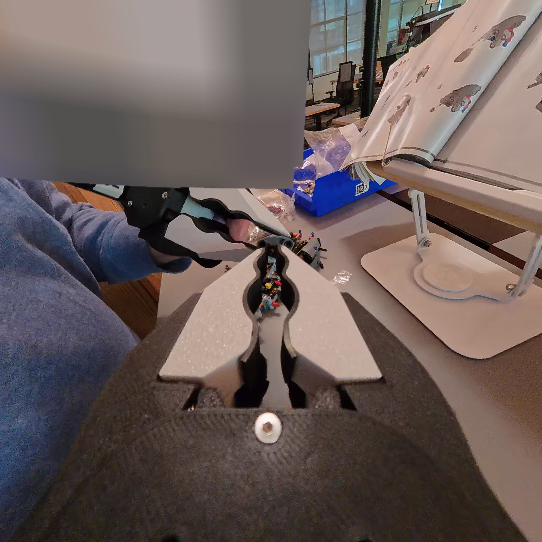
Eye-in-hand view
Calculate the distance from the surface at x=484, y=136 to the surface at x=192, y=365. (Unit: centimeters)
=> About 32.4 centimeters
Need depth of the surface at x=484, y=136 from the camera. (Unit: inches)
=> About 8.8 inches
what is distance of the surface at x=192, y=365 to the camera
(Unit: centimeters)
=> About 6.6 centimeters
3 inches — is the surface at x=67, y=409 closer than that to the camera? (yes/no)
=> No
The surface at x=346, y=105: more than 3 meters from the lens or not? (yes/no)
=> Yes
